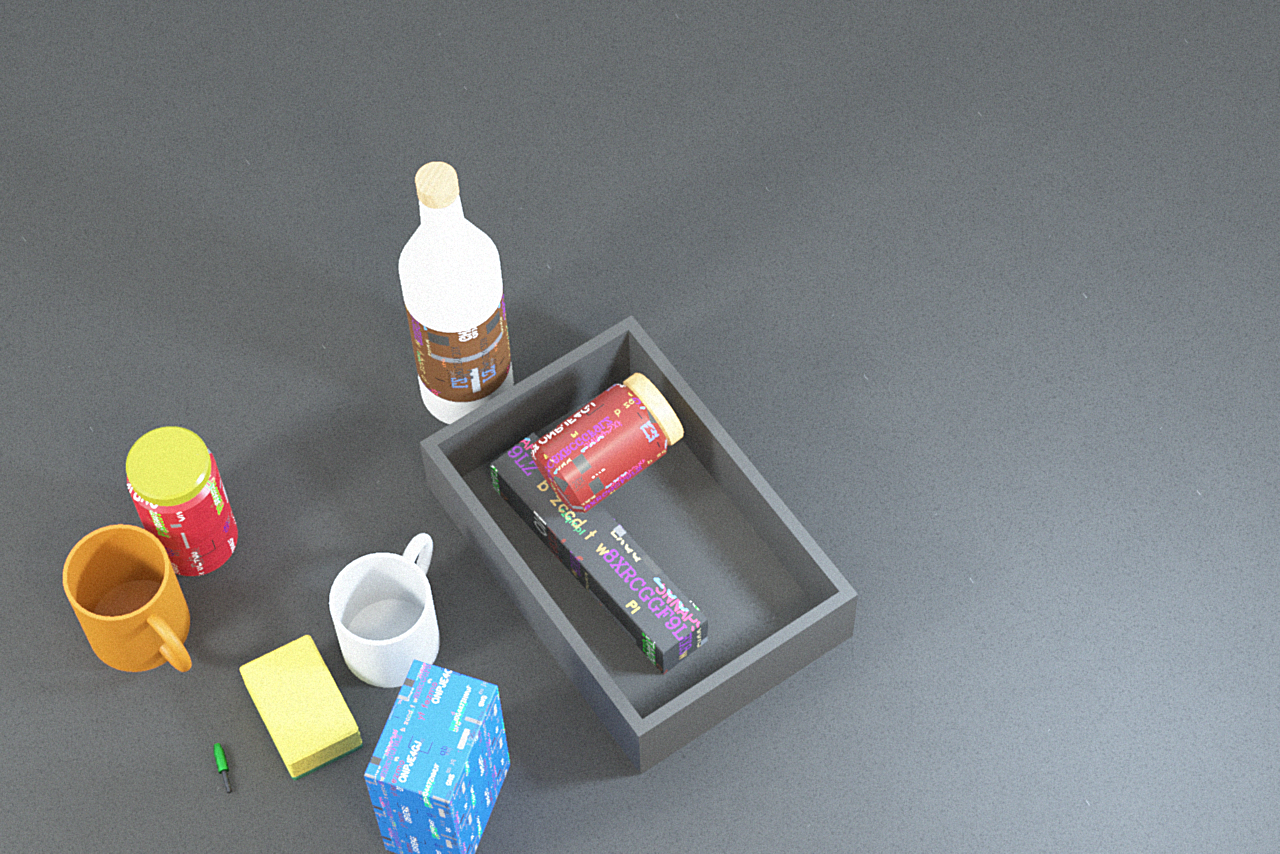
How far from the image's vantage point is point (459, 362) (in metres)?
2.091

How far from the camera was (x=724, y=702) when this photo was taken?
6.643 ft

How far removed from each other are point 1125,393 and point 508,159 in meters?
0.559

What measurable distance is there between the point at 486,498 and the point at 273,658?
0.220 m

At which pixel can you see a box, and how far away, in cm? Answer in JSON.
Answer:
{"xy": [604, 562], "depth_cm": 207.2}

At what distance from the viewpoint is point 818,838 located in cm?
200.7

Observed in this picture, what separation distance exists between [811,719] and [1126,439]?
1.164ft

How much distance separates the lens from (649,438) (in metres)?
2.052

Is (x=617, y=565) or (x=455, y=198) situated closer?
(x=455, y=198)

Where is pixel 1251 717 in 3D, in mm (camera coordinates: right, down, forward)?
(465, 221, 2048)

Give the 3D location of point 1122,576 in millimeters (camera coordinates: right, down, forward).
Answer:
(378, 117, 2107)

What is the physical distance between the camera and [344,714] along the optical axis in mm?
2024

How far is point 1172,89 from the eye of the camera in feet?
7.645

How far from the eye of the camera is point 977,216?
7.451 feet

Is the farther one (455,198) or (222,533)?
(222,533)

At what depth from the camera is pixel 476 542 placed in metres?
2.106

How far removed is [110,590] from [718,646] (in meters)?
0.479

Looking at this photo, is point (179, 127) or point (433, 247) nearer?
point (433, 247)
